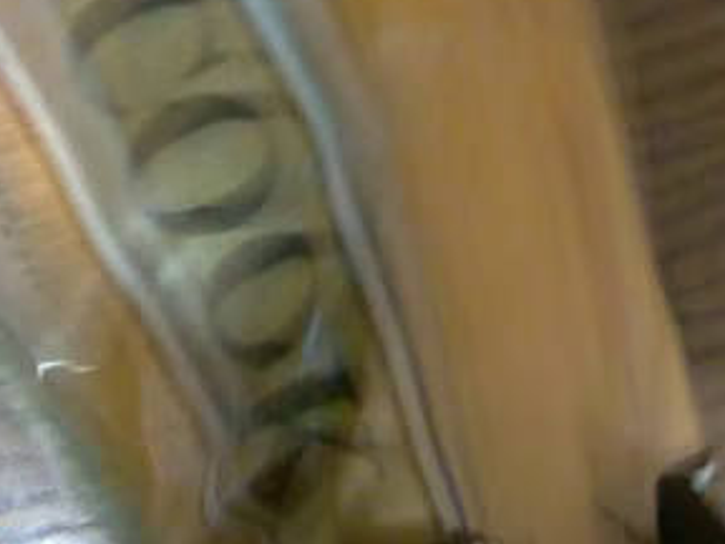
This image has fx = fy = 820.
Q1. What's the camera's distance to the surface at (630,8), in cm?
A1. 9.8 cm or so.

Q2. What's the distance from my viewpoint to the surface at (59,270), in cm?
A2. The surface at (59,270) sits about 10.4 cm away.

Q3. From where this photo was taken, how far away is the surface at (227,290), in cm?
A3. The depth is 10.1 cm.

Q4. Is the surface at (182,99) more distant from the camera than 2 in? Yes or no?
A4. Yes.

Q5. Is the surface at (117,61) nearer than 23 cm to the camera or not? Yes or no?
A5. Yes.

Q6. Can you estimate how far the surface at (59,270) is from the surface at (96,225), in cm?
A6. Close to 0.8 cm.

